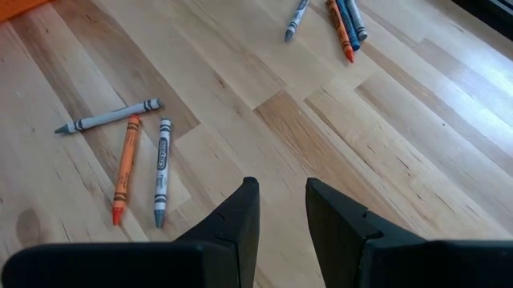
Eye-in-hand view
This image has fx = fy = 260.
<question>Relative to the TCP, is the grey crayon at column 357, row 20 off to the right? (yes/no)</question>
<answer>Yes</answer>
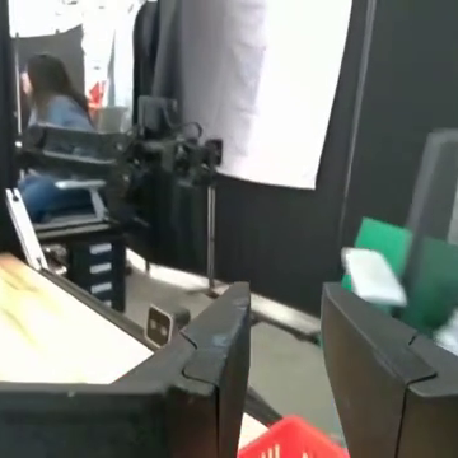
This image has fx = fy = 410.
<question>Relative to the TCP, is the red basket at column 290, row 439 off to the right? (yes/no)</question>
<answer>Yes</answer>
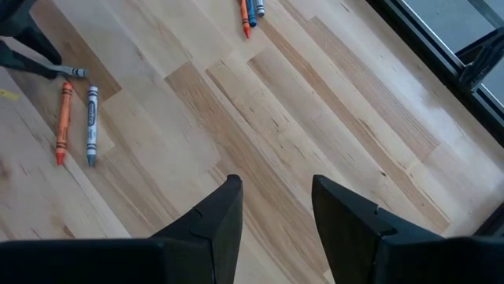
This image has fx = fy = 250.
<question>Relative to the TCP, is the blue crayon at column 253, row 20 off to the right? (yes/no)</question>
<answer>No</answer>
